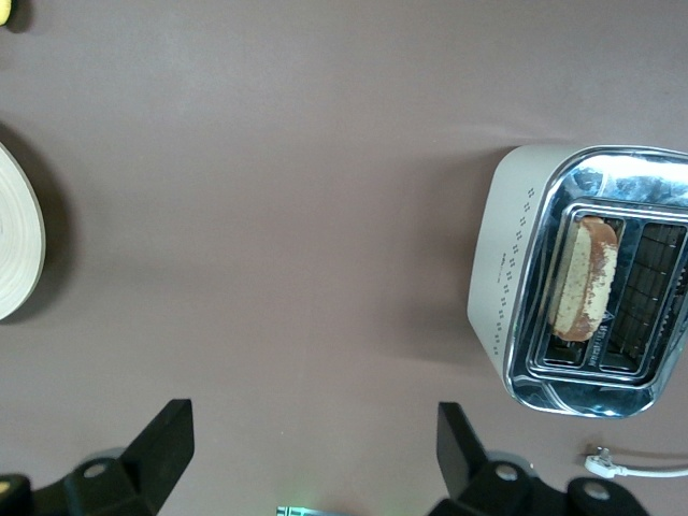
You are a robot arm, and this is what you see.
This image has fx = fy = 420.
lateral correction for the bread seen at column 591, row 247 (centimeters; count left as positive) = -20.4
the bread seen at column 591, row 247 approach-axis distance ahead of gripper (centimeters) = 16.4
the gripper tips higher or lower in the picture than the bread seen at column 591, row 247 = lower
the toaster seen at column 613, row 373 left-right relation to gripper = right
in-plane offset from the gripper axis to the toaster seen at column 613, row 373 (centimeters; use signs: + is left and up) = [-26.2, -7.2]
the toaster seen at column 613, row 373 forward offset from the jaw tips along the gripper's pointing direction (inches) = 8.3
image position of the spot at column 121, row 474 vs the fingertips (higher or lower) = lower
